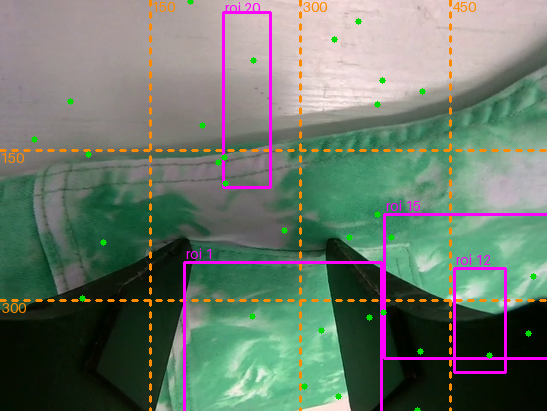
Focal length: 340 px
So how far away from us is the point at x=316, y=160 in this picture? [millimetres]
132
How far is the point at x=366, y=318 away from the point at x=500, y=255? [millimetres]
127
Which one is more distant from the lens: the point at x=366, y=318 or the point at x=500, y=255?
point at x=500, y=255
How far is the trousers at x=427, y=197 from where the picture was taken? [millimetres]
146
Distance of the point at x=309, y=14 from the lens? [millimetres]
108
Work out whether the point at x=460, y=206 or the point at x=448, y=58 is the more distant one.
point at x=460, y=206
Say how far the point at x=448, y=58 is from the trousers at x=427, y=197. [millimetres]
56
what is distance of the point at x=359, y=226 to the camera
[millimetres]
149
